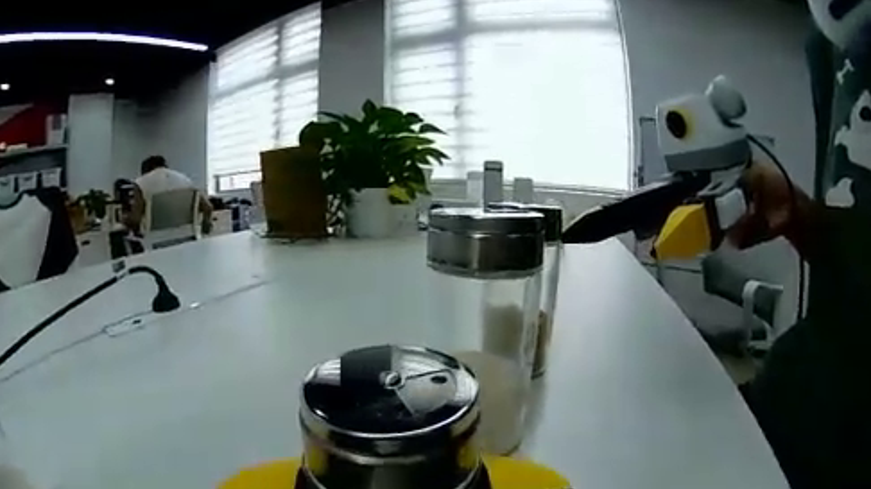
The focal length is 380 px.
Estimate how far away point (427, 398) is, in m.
0.080
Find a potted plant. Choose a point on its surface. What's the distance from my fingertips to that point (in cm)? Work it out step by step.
Where the fingertips would meet: at (388, 440), depth: about 12.4 cm
Potted plant: at (377, 154), depth: about 91.9 cm
Forward = object depth - fingertip depth = 91.9 - 12.4 = 79.5 cm
Right of the fingertips: about -4.6 cm
Down from the fingertips: about -41.0 cm
Total distance = sqrt(forward^2 + right^2 + down^2) = sqrt(79.5^2 + (-4.6)^2 + (-41.0)^2) = 89.6 cm
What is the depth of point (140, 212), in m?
2.066
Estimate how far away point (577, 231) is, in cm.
28.6
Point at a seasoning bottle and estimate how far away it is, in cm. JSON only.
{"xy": [484, 253], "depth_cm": 14.3}
